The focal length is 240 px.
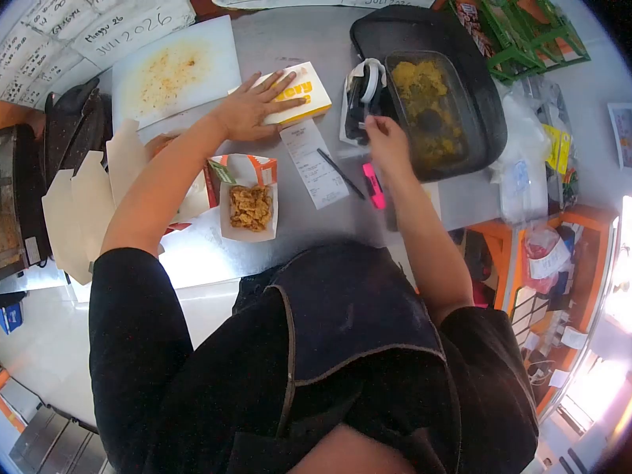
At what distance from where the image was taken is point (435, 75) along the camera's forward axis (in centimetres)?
44.7

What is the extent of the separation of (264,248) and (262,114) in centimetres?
27.9

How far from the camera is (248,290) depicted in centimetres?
49.1

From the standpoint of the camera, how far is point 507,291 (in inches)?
26.01

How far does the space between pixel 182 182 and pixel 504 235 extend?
916mm

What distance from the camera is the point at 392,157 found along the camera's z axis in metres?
0.361

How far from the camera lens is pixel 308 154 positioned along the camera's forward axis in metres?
0.491

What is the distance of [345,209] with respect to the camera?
694 mm

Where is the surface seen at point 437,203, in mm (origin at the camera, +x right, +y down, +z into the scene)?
(280, -77, 503)

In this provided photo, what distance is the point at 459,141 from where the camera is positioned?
50.5cm

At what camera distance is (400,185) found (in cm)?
36.1

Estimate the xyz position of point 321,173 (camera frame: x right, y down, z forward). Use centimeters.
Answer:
(1.3, -13.4, 50.2)

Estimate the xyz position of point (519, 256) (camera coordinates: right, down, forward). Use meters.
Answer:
(0.707, 0.064, 0.614)

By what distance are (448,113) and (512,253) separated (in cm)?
52.5

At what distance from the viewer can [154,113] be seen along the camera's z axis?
1.331ft
